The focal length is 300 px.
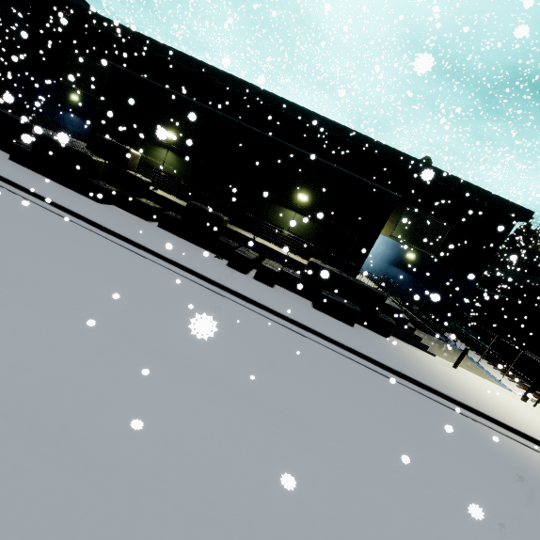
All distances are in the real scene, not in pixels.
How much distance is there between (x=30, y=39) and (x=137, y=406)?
111ft

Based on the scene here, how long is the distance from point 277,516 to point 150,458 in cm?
178

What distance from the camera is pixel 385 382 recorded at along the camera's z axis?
9.76 m

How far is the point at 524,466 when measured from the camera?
8497mm

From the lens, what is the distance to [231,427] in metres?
4.86

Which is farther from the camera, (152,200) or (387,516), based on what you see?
(152,200)

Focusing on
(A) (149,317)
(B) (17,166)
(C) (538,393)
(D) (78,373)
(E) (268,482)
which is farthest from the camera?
(C) (538,393)

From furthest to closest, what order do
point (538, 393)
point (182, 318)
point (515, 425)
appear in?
point (538, 393)
point (515, 425)
point (182, 318)

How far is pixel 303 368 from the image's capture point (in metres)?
8.06

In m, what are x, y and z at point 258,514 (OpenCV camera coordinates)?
(-0.15, 3.08, 3.68)

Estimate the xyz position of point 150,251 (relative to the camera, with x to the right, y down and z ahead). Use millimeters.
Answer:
(-4414, -655, 11019)

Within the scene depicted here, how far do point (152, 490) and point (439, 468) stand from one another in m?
6.20

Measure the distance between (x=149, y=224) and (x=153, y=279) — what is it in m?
6.33

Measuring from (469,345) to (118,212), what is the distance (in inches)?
1038

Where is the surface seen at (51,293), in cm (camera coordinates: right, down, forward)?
(-451, 50, 611)

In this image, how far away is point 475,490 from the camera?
6.29 m

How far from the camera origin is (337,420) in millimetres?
6418

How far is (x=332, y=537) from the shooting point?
3.83 meters

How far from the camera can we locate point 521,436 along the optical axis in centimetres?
1036

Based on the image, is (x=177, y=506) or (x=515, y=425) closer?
(x=177, y=506)

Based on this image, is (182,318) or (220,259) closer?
(182,318)

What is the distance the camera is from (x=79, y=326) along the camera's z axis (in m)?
5.53

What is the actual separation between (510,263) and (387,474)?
1683 inches
